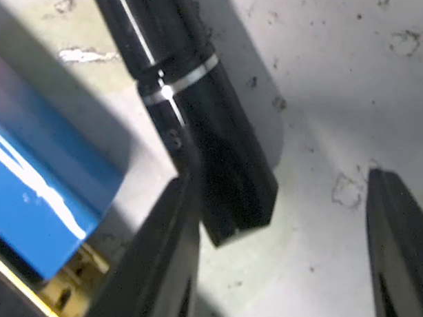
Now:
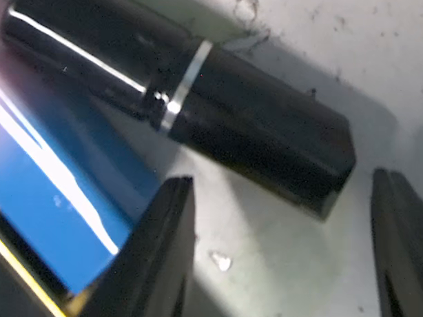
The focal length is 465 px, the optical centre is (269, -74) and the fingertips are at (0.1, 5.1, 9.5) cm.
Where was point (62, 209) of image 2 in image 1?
[31, 204]
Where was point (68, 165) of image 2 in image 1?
[35, 166]
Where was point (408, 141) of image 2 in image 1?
[342, 116]
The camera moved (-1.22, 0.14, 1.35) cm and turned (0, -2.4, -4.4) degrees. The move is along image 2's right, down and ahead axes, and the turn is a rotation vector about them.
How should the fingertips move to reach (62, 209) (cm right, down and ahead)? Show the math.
Match in image 1: (31, 204)
Lens distortion: small
Without the rotation = (31, 204) rotated by (0, 2.4, 4.4) degrees = (35, 180)
Parallax in y = 180 - 209 = -29 px
Pixels from centre = 180 - (-74) = 254 px
Depth = (focal length * move down - pixels from centre * move ahead) / parallax = (465 * 0.14 - 254 * 1.35) / (-29) = (65.1 - 342.9) / (-29) = -277.8 / (-29) = 9.6 cm
Right of the camera ≈ -4.3 cm
Down from the camera ≈ 5.4 cm
Offset = (right, down, depth) - fingertips = (-4.3, 5.4, 9.6) - (0.1, 5.1, 9.5) = (-4.4, 0.3, 0.1) cm
Between the fingers? maybe
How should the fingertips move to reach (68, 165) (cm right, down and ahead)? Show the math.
Match in image 1: (35, 166)
Lens distortion: small
Without the rotation = (35, 166) rotated by (0, 2.4, 4.4) degrees = (42, 144)
Parallax in x = 42 - 68 = -26 px
Pixels from centre = 42 - 269 = -227 px
Depth = (focal length * move right - pixels from centre * move ahead) / parallax = (465 * (-1.22) - (-227) * 1.35) / (-26) = (-567.3 - (-306.45)) / (-26) = -260.85 / (-26) = 10.0 cm
Right of the camera ≈ -4.3 cm
Down from the camera ≈ 4.8 cm
Offset = (right, down, depth) - fingertips = (-4.3, 4.8, 10.0) - (0.1, 5.1, 9.5) = (-4.4, -0.3, 0.5) cm
Between the fingers? maybe
